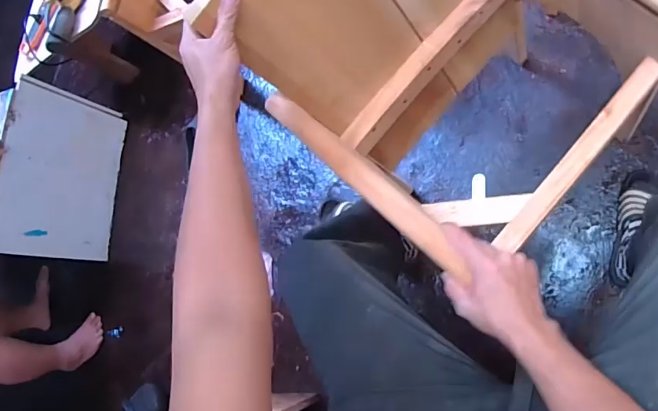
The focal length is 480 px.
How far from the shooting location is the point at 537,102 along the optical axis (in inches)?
42.23

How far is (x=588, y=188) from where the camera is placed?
0.99 m

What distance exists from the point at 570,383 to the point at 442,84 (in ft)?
1.93

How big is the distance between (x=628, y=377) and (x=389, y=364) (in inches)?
10.98

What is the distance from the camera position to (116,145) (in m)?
1.74

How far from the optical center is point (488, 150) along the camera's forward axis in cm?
110.3

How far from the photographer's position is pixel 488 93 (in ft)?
3.72

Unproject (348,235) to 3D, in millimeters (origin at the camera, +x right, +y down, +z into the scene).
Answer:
(34, 51, 833)

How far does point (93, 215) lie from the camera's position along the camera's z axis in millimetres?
1705

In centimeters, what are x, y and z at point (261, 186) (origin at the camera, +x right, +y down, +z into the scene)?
(-19.6, -5.4, 137.6)

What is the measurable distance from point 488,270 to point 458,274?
43mm

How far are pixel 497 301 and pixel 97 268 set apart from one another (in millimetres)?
1630

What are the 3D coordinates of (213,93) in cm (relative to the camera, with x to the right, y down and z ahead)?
(-12.7, -11.5, 49.2)

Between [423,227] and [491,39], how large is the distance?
490mm

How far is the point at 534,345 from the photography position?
1.417 ft

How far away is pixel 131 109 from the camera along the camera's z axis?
1727 mm

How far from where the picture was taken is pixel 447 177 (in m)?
1.14
